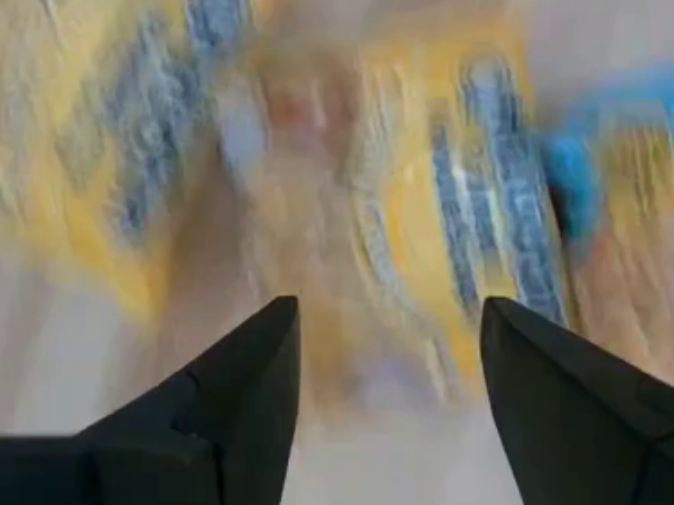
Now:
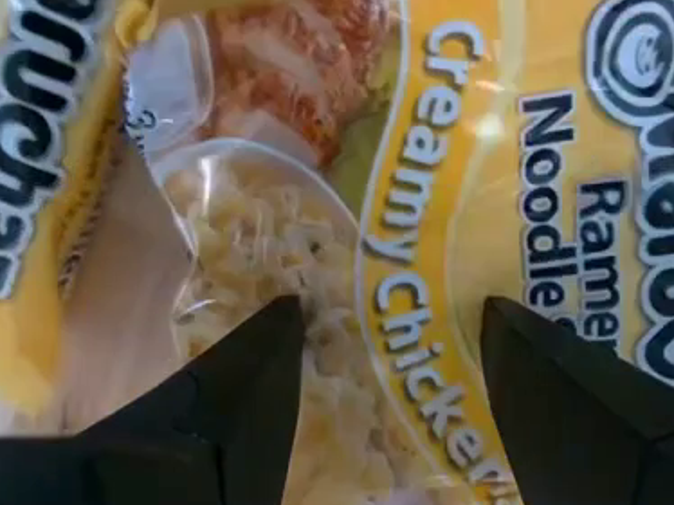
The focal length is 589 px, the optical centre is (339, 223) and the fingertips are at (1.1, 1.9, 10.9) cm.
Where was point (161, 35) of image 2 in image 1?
[236, 82]
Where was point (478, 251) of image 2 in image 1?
[412, 191]
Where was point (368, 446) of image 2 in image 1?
[366, 336]
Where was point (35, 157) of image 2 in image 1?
[161, 141]
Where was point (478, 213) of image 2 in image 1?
[410, 169]
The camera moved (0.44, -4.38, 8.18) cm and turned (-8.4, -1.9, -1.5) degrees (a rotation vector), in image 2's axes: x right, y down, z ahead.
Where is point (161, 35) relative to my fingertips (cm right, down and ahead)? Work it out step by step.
Same point in image 1: (236, 82)
Lens distortion: small
Corrected for the turn = (236, 82) rotated by (8.4, 1.9, 1.5) degrees = (257, -15)
Shift in x = 257 − 161 = 96 px
Pixels from centre = 257 − 339 = -82 px
Depth = (focal length × move right − pixels from centre × move ahead) ÷ shift = (589 × 0.44 − (-82) × 8.18) ÷ 96 = (259.16 − (-670.76)) ÷ 96 = 929.92 ÷ 96 = 9.7 cm
Right of the camera = (x − centre x) × depth ÷ focal length = (161 − 339) × 9.7 ÷ 589 = -2.9 cm
Down from the camera = (y − centre y) × depth ÷ focal length = (35 − 223) × 9.7 ÷ 589 = -3.1 cm
Offset = (right, down, depth) − fingertips = (-2.9, -3.1, 9.7) − (1.1, 1.9, 10.9) = (-4.0, -5.0, -1.2) cm
Between the fingers? no
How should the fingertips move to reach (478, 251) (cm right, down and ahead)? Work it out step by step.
Same point in image 1: (412, 191)
Lens distortion: small
Corrected for the turn = (412, 191) rotated by (8.4, 1.9, 1.5) degrees = (436, 105)
Shift in y = 105 − 251 = -146 px
Pixels from centre = 105 − 223 = -118 px
Depth = (focal length × move down − pixels from centre × move ahead) ÷ shift = (589 × (-4.38) − (-118) × 8.18) ÷ (-146) = (-2579.82 − (-965.24)) ÷ (-146) = -1614.58 ÷ (-146) = 11.1 cm
Right of the camera = (x − centre x) × depth ÷ focal length = (478 − 339) × 11.1 ÷ 589 = 2.6 cm
Down from the camera = (y − centre y) × depth ÷ focal length = (251 − 223) × 11.1 ÷ 589 = 0.5 cm
Offset = (right, down, depth) − fingertips = (2.6, 0.5, 11.1) − (1.1, 1.9, 10.9) = (1.5, -1.4, 0.2) cm
Between the fingers? maybe
